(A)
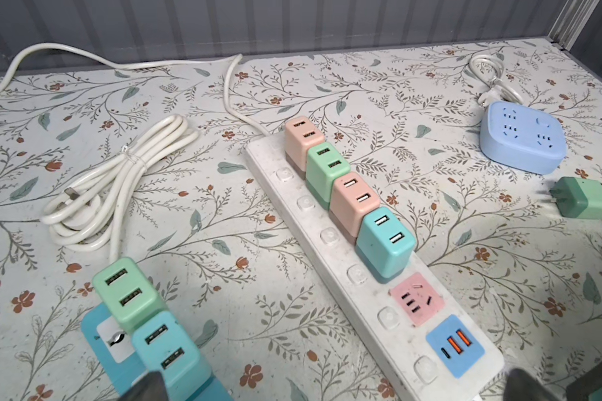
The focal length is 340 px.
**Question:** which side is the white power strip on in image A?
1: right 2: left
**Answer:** 1: right

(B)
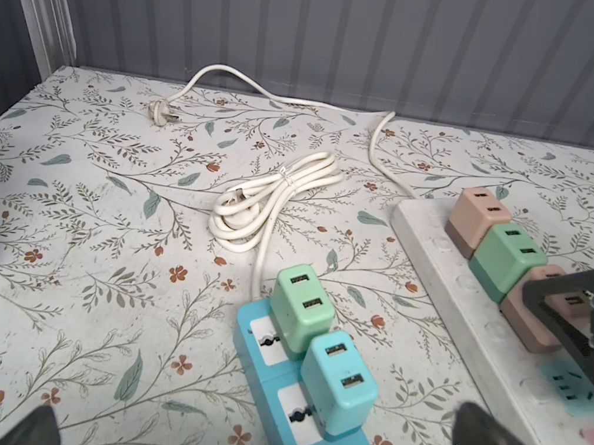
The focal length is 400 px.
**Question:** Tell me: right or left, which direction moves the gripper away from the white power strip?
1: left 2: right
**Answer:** 1: left

